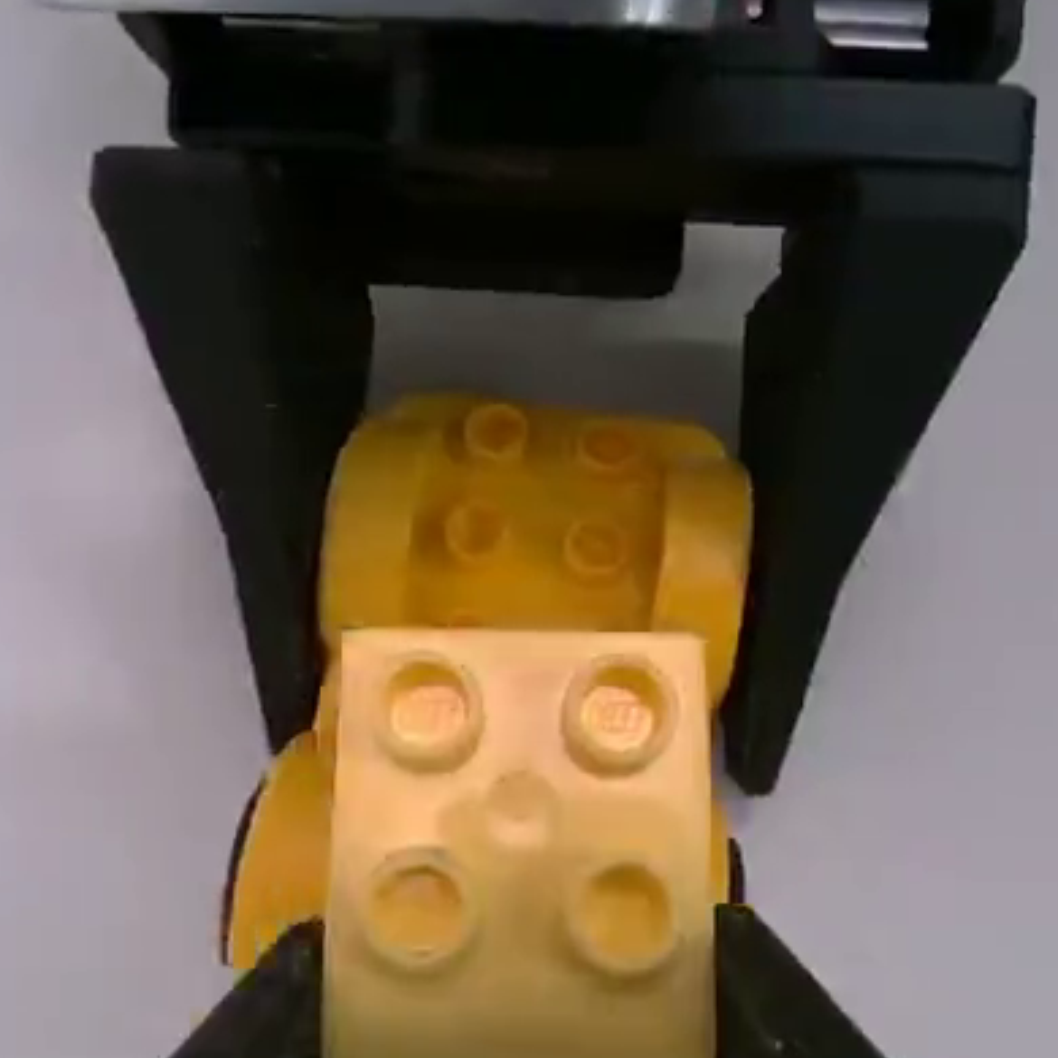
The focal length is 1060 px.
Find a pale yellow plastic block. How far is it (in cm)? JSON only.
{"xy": [522, 896], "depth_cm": 8.6}
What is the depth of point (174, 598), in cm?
16.9
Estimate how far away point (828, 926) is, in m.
0.148
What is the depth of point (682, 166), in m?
0.116
